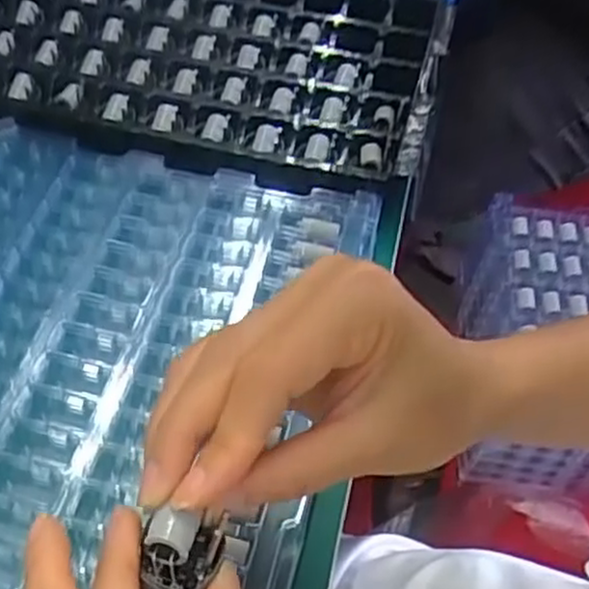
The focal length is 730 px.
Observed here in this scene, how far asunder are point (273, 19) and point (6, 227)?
0.254 metres

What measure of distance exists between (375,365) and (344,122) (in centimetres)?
30.2

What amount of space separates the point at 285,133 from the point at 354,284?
10.76 inches

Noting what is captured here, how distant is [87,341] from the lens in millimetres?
353

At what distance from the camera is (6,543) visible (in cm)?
27.6

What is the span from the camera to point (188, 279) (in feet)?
1.287

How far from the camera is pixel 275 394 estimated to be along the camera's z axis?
0.201 meters

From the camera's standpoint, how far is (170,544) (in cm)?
18.5

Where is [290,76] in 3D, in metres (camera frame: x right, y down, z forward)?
(-0.008, -0.136, 0.520)

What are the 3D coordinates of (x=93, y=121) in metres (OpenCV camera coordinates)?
(-0.125, -0.103, 0.461)

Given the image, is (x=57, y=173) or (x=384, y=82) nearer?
(x=57, y=173)

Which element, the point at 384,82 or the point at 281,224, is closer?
the point at 281,224

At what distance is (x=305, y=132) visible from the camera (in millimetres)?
473

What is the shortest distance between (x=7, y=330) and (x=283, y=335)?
0.665ft

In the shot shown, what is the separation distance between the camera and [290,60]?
530mm

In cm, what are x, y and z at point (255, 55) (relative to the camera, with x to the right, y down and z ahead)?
(-3.0, -15.1, 52.3)

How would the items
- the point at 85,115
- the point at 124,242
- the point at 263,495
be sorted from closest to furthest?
1. the point at 263,495
2. the point at 124,242
3. the point at 85,115

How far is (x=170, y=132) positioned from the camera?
45.6 cm

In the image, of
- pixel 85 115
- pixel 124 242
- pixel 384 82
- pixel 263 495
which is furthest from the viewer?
pixel 384 82

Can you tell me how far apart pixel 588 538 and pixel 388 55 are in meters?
0.411

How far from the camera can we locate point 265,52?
53.0cm

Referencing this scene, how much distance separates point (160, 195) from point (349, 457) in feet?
0.834
